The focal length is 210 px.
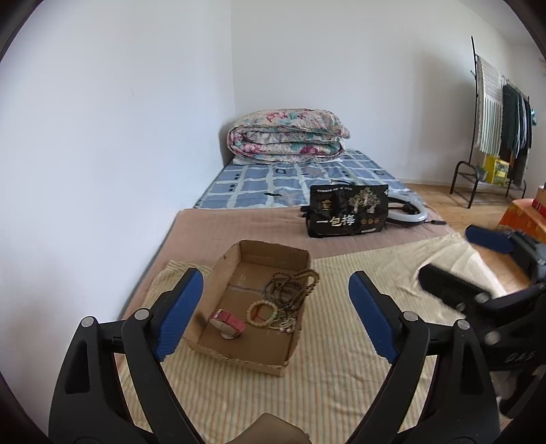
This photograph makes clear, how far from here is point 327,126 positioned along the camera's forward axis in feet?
3.658

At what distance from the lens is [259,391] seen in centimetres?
23.2

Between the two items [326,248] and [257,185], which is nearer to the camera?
[326,248]

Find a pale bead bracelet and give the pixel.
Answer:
(261, 313)

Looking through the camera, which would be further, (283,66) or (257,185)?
(283,66)

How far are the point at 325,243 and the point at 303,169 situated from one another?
2.217 feet

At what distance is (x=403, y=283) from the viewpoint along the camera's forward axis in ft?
1.287

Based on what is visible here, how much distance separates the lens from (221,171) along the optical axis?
4.004ft

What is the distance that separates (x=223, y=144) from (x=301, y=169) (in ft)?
1.709

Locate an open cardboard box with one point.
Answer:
(205, 345)

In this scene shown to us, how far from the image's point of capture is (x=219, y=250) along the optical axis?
0.533m

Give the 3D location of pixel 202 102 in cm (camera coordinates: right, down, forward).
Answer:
(-33.3, -52.5, 84.6)

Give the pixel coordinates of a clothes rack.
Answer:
(502, 137)

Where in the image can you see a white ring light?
[418,211]

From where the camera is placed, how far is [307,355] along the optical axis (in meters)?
0.286

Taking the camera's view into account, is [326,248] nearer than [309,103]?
Yes

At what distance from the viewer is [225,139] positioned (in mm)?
1288

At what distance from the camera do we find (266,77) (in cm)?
138.9

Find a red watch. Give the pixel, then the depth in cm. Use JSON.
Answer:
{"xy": [228, 323], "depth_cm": 28.6}

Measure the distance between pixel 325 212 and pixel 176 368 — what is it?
492 mm

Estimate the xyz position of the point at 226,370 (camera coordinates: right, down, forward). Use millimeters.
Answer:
(-75, 247, 263)

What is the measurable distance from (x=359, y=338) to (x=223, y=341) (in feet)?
0.775

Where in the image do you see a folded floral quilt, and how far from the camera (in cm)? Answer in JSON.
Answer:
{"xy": [287, 135], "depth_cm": 118.5}
